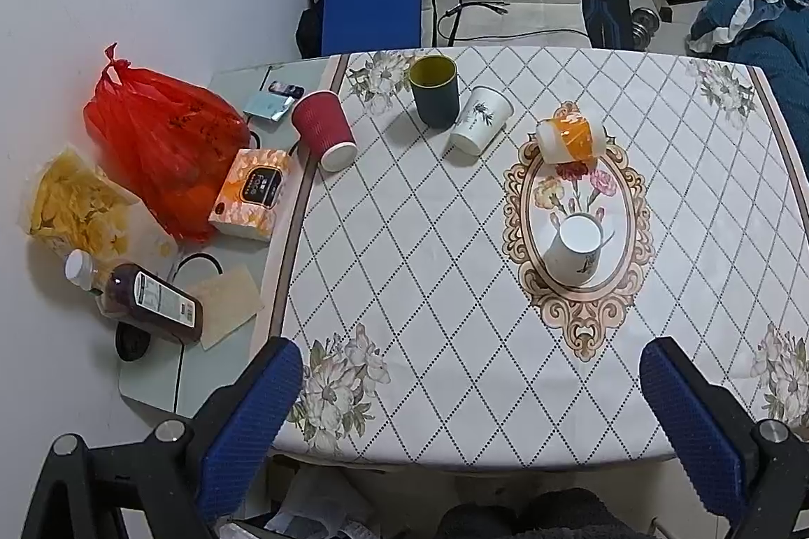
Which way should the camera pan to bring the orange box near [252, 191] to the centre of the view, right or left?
left
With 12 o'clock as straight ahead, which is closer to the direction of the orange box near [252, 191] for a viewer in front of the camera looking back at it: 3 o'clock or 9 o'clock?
3 o'clock
